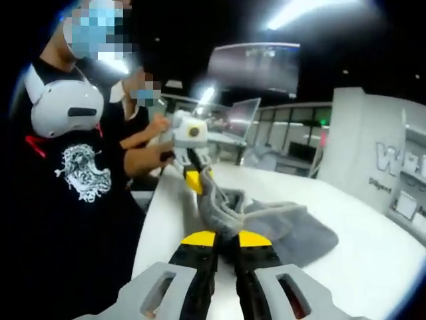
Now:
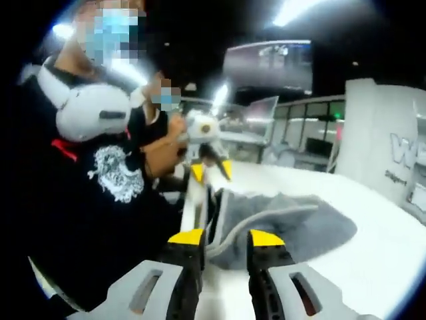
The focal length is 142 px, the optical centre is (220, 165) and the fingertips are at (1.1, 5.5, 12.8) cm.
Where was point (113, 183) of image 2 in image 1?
[80, 181]
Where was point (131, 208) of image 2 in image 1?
[95, 208]
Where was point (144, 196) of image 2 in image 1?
[110, 196]
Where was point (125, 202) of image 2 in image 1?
[89, 202]
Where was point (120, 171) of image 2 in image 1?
[89, 169]
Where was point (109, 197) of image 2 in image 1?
[75, 196]
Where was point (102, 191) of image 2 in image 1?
[69, 189]
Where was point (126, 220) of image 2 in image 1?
[90, 221]
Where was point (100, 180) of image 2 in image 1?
[66, 178]
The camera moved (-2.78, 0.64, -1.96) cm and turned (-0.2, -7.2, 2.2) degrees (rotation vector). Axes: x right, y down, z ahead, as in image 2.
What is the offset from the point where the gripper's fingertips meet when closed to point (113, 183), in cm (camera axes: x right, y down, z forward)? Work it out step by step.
In image 1: (80, 181)
Lens distortion: too large to triangulate
Depth by eye ≈ 19.0 cm
Right of the camera ≈ -18.4 cm
Down from the camera ≈ 3.0 cm
Offset = (right, down, depth) − fingertips = (-18.4, 3.0, 19.0) − (1.1, 5.5, 12.8) = (-19.5, -2.5, 6.2) cm
Between the fingers? no
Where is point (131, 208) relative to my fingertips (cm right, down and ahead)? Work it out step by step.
In image 1: (95, 208)
Lens distortion: too large to triangulate
Depth by eye ≈ 19.0 cm
Right of the camera ≈ -14.6 cm
Down from the camera ≈ 7.0 cm
Offset = (right, down, depth) − fingertips = (-14.6, 7.0, 19.0) − (1.1, 5.5, 12.8) = (-15.7, 1.5, 6.2) cm
Between the fingers? no
